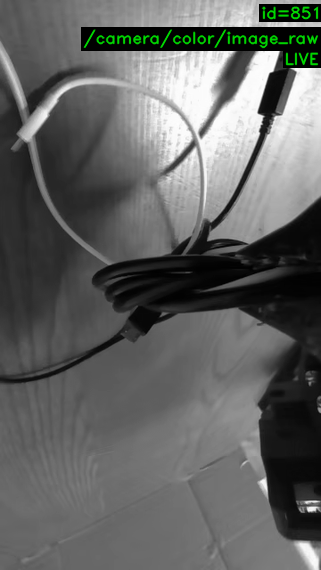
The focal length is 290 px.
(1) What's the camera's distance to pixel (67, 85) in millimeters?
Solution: The distance between the lens and pixel (67, 85) is 137 mm.
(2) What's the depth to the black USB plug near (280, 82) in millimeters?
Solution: The estimated depth of the black USB plug near (280, 82) from the camera is 174 mm.
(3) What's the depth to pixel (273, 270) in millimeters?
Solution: Pixel (273, 270) has a depth from the camera of 74 mm.
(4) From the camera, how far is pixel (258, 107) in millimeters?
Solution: Relative to the camera, pixel (258, 107) sits at a depth of 186 mm.
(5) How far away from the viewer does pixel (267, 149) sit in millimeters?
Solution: The range from the camera to pixel (267, 149) is 211 mm.
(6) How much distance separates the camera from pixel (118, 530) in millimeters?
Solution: Pixel (118, 530) has a depth from the camera of 773 mm.
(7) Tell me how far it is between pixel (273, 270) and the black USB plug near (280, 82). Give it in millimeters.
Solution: As the crow flies, pixel (273, 270) to the black USB plug near (280, 82) is 163 mm.
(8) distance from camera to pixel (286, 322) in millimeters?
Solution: From the lens, pixel (286, 322) is about 68 mm away.
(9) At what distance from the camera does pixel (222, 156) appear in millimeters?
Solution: The z-distance from the camera to pixel (222, 156) is 199 mm.
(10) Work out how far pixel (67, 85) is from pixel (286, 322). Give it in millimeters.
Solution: The distance separating pixel (67, 85) and pixel (286, 322) is roughly 145 mm.
